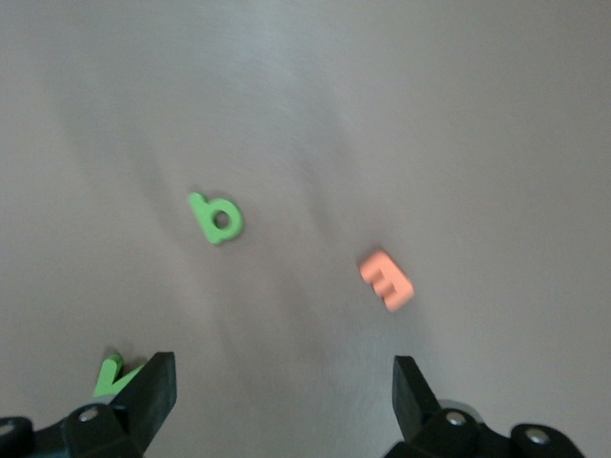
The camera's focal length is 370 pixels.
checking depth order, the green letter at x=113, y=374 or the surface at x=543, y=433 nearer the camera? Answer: The surface at x=543, y=433
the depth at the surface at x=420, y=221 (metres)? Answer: 0.231 metres
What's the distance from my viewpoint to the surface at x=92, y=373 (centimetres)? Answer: 24.1 centimetres
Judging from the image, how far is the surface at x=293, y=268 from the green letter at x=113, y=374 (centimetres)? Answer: 13.3 centimetres
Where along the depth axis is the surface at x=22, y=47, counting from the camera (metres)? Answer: 0.213 metres
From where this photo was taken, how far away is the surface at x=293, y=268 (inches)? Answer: 9.2 inches
